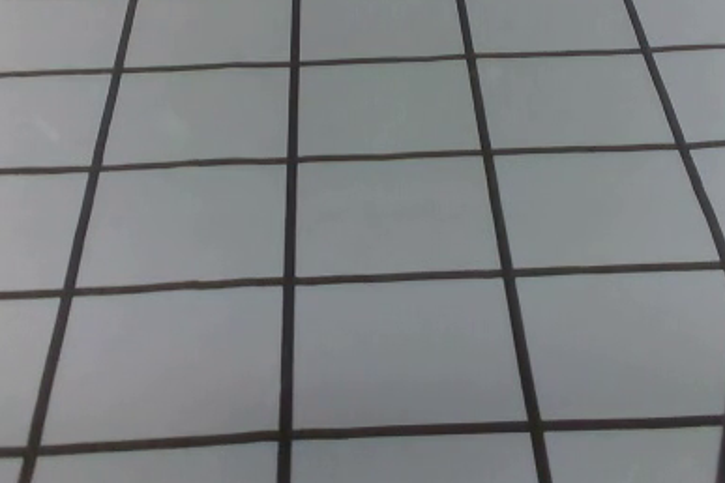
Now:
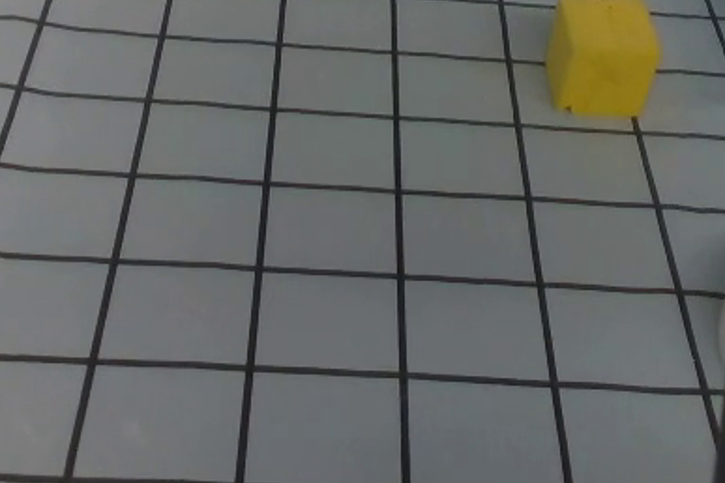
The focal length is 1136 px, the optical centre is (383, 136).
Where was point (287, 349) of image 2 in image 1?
[334, 41]
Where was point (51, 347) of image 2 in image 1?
[69, 62]
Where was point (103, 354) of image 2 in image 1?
[129, 63]
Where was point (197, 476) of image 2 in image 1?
[244, 155]
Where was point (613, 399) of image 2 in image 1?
[717, 57]
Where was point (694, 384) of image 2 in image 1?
out of view
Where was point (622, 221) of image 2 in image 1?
out of view
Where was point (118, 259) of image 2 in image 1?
out of view
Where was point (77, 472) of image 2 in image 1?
[107, 161]
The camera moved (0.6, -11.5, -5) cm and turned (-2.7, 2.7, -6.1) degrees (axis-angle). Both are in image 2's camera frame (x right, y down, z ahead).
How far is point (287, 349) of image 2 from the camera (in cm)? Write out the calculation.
In image 1: (334, 41)
Lens distortion: small
Without the rotation = (334, 41) rotated by (2.7, -2.7, 6.1) degrees = (293, -21)
Shift in y = -21 - 349 = -370 px
Pixels from centre = -21 - 136 = -157 px
Depth = (focal length * move down - pixels from centre * move ahead) / shift = (1136 * (-11.5) - (-157) * (-5)) / (-370) = (-13064 - 785) / (-370) = -13849 / (-370) = 37.4 cm
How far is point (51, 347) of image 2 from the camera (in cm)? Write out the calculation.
In image 1: (69, 62)
Lens distortion: small
Without the rotation = (69, 62) rotated by (2.7, -2.7, 6.1) degrees = (22, -30)
Shift in y = -30 - 347 = -377 px
Pixels from centre = -30 - 136 = -166 px
Depth = (focal length * move down - pixels from centre * move ahead) / shift = (1136 * (-11.5) - (-166) * (-5)) / (-377) = (-13064 - 830) / (-377) = -13894 / (-377) = 36.9 cm
